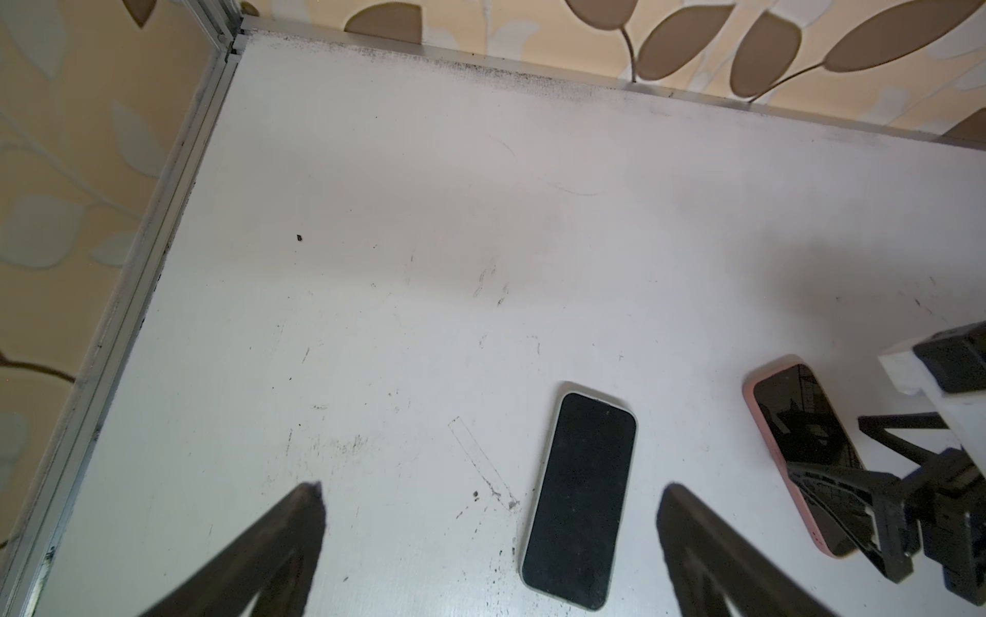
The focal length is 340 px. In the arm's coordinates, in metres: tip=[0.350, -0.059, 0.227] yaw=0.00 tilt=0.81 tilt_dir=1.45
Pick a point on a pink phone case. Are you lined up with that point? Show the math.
Pink phone case: pixel (789, 361)
Spot straight below the gripper: (459, 457)
Gap right in the picture ≈ 0.329 m
Gap up in the picture ≈ 0.082 m
Picture right, in the arm's axes = (cos(yaw), sin(yaw)) = (cos(0.00), sin(0.00)) = (1.000, 0.000)
Picture up, in the arm's axes = (-sin(yaw), cos(yaw)) = (0.000, 1.000)
Move = gap right × picture right + gap up × picture up = 0.329 × (1.000, 0.000) + 0.082 × (0.000, 1.000) = (0.329, 0.082) m
Goal = tip + move = (0.350, -0.059) + (0.329, 0.082) = (0.679, 0.023) m
Length of the move = √(0.329² + 0.082²) = 0.339 m
Lined up (within 0.02 m)? 0.339 ≥ 0.02, so no
